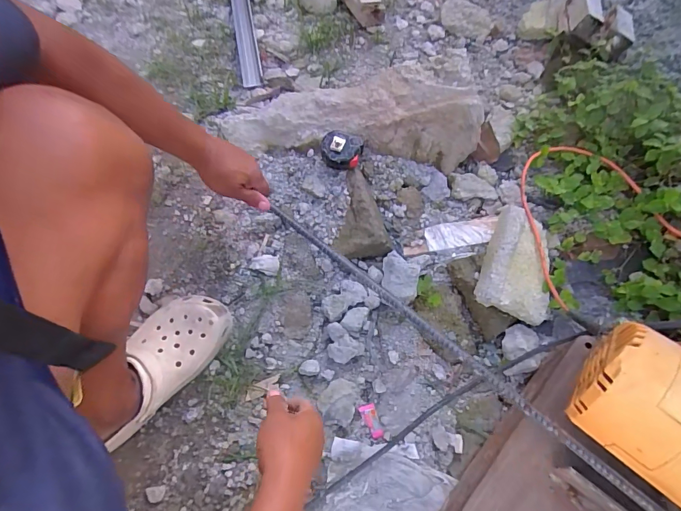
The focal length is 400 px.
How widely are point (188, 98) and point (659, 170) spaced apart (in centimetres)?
97.3

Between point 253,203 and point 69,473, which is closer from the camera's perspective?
point 69,473

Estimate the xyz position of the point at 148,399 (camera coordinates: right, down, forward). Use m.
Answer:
(-0.272, 0.204, 0.579)

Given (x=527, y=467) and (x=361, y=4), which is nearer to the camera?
(x=527, y=467)

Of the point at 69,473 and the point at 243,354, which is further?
the point at 243,354

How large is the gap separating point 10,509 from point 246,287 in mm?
496

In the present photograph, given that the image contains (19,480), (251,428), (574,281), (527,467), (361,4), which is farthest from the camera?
(361,4)

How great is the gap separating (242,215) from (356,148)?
253 millimetres

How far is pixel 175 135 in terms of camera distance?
51.1cm

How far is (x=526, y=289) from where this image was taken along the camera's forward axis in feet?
2.123

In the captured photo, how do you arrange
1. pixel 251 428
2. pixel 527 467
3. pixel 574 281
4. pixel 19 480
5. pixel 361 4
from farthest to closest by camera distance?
pixel 361 4 > pixel 574 281 > pixel 251 428 > pixel 527 467 > pixel 19 480

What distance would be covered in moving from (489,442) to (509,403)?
75 millimetres

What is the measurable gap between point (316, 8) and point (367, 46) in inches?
7.98

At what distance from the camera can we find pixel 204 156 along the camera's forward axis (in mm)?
546

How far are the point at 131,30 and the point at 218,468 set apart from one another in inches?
42.77

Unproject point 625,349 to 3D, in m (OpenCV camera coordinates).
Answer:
(0.213, 0.070, 0.282)

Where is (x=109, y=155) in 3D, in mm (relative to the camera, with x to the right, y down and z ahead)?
(-196, -85, 349)

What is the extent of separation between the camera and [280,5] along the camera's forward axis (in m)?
1.125

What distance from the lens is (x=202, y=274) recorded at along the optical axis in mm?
726

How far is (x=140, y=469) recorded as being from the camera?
601 mm

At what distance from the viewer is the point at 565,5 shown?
89.2 centimetres

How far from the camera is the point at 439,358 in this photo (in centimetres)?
67.4

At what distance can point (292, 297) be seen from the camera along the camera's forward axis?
2.349ft
